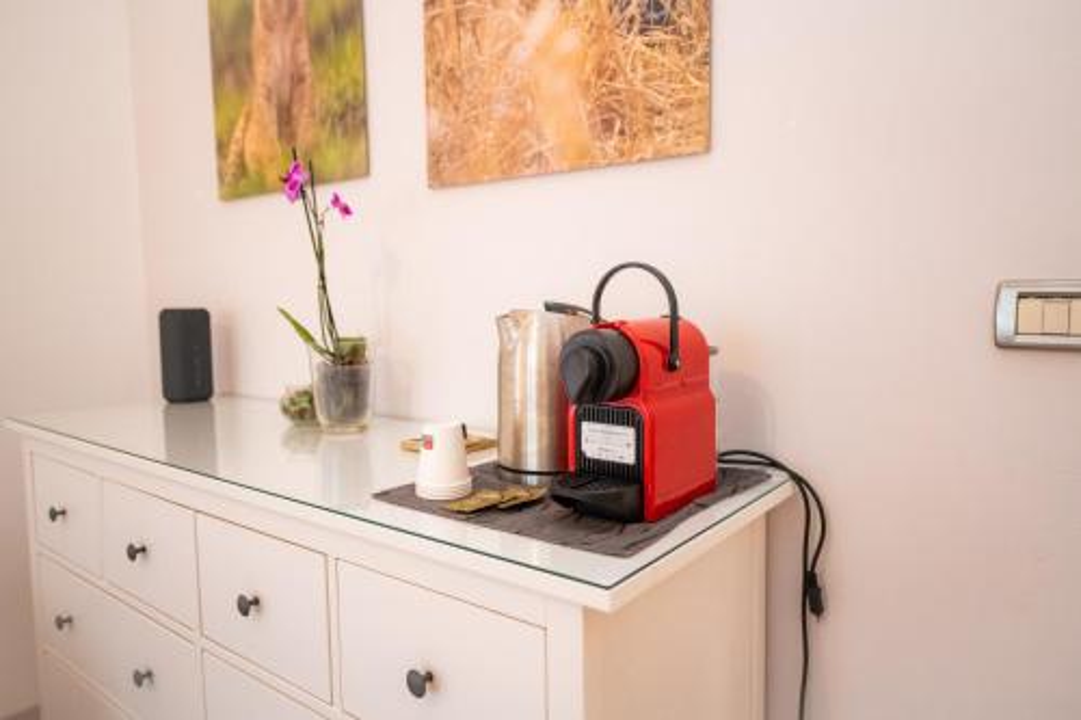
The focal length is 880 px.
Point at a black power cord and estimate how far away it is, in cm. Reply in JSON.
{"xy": [807, 556], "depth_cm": 117.5}
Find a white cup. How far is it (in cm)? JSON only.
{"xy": [444, 463], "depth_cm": 105.5}
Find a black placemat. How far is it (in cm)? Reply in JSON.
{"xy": [569, 520], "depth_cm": 97.1}
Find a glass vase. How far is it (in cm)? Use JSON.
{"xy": [342, 394], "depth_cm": 148.5}
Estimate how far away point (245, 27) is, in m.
1.88
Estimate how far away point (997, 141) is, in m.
1.03
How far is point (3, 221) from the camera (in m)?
2.04
